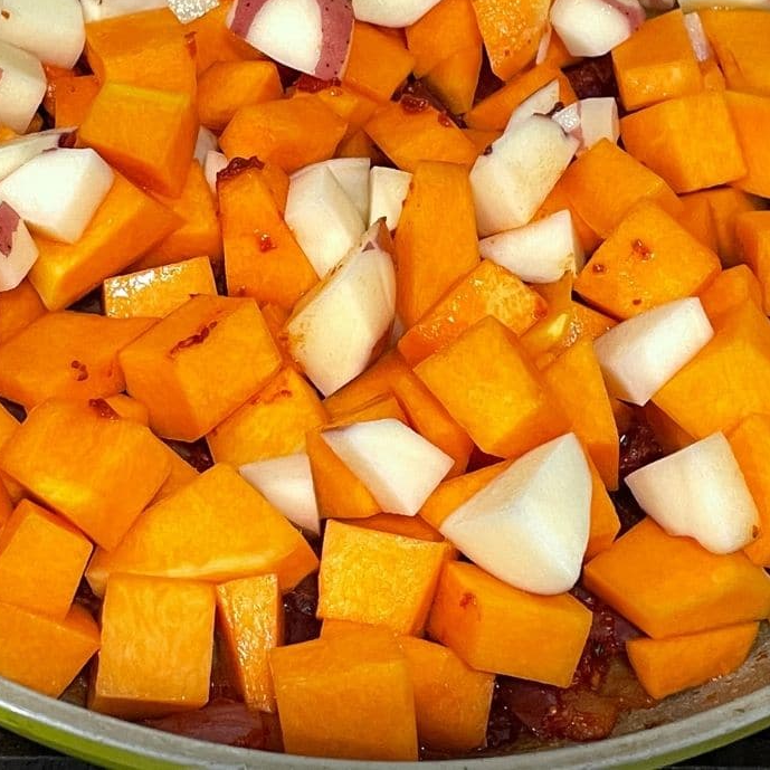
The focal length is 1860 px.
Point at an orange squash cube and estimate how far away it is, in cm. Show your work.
Position in the image: (212, 535)
Opposite edges: (92, 562), (301, 535)
Size in pixels = sqrt((301 - 92)^2 + (562 - 535)^2) = 211 px
Real size: about 4.0 cm
Distance from the camera = focal length * real size / size in pixels = 1860 * 4.0 / 211 = 35.3 cm
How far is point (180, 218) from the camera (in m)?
0.402
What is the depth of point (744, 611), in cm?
35.3
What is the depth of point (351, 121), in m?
0.424
